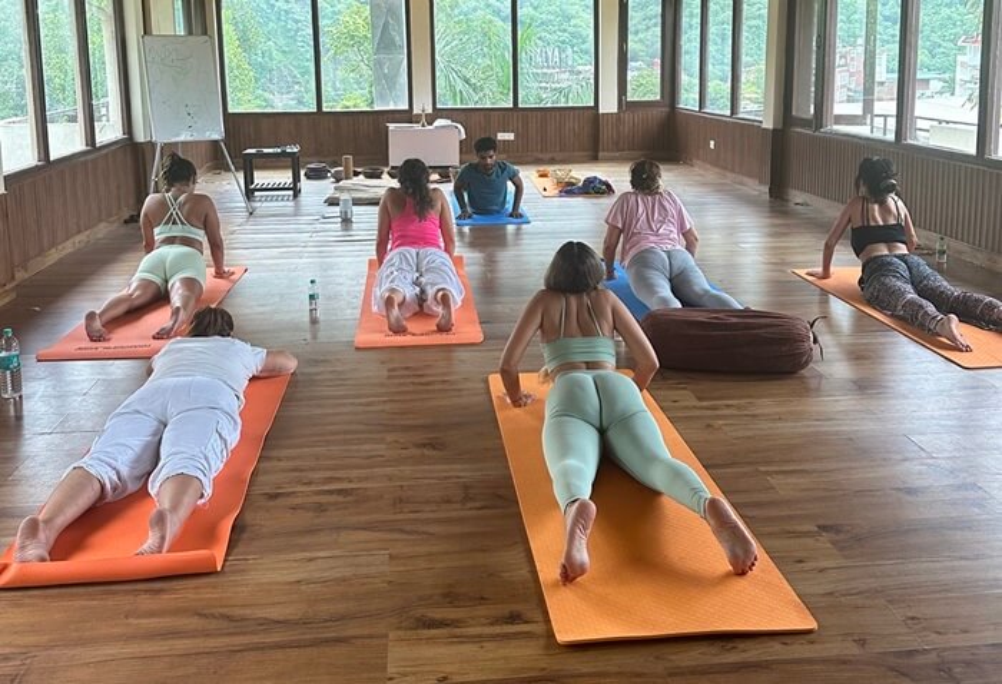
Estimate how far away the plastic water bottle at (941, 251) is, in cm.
689.8
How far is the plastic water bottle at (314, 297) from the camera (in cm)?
566.8
